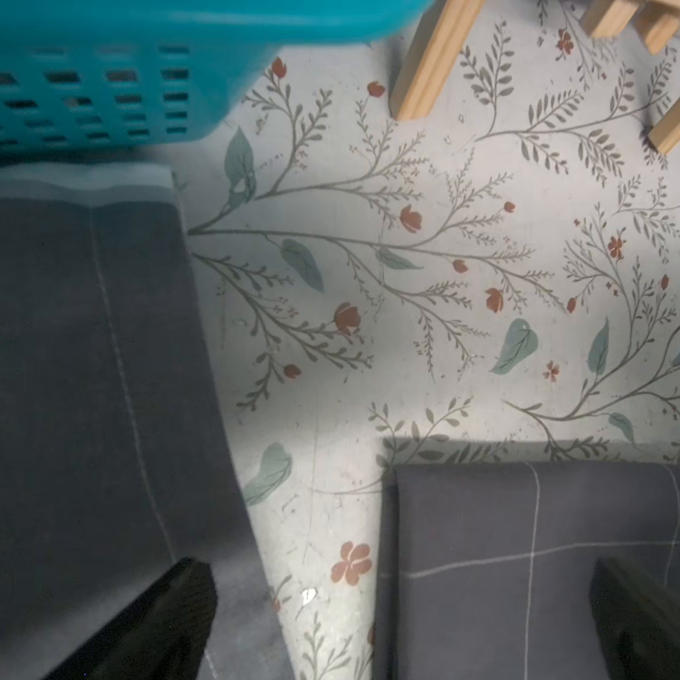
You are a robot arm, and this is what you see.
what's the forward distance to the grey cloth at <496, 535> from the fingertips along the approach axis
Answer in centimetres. 6 cm.
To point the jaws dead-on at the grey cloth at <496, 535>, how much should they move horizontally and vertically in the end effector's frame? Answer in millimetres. Right: 42 mm, then down: 55 mm.
